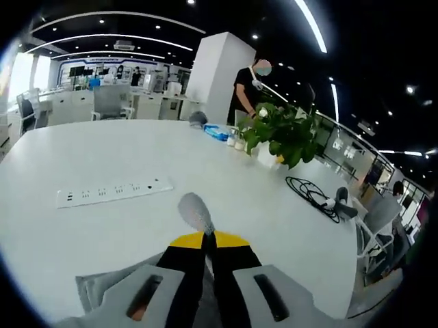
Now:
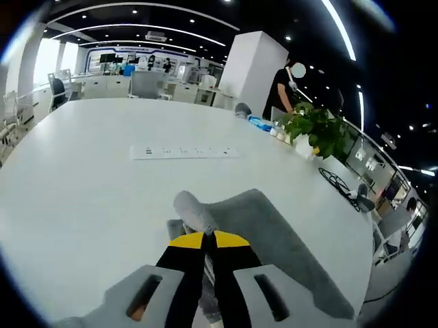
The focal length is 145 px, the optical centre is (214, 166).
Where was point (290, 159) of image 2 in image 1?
[249, 173]
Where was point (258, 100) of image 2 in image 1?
[226, 103]
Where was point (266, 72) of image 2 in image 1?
[231, 73]
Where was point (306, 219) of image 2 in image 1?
hidden
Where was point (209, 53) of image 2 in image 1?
[178, 59]
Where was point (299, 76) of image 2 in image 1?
[264, 74]
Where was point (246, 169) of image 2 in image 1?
[173, 206]
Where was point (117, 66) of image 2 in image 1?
[87, 79]
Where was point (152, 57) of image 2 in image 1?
[121, 67]
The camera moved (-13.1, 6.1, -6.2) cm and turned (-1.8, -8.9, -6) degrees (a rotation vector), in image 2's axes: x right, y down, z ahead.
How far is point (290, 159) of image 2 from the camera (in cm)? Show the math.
Same point in image 1: (249, 173)
Lens distortion: too large to triangulate
Estimated depth ≈ 55.2 cm
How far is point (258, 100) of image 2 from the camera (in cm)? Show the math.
Same point in image 1: (226, 103)
Lens distortion: too large to triangulate
Estimated depth ≈ 307.4 cm
